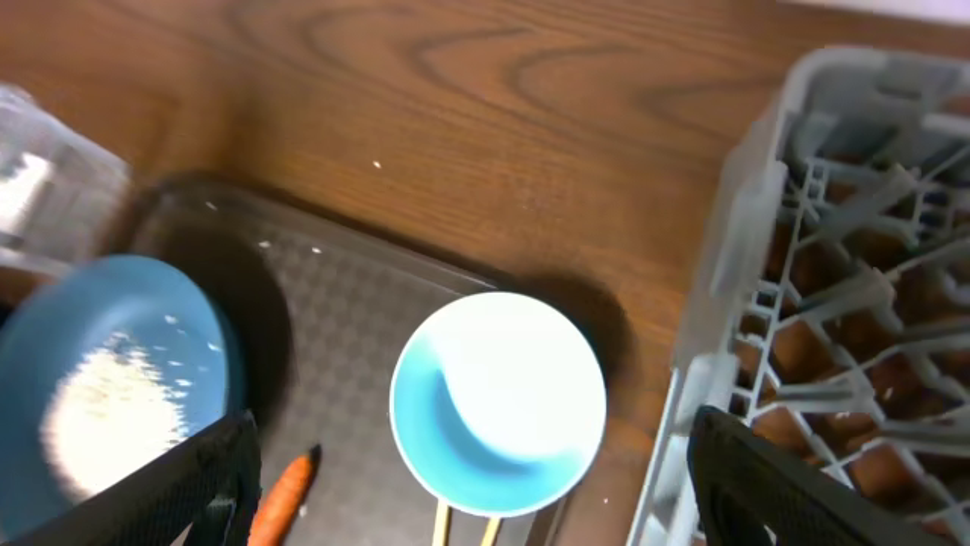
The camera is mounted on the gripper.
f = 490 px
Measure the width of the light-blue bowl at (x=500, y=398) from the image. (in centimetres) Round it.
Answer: 12 centimetres
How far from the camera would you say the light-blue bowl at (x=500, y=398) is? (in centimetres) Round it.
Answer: 32 centimetres
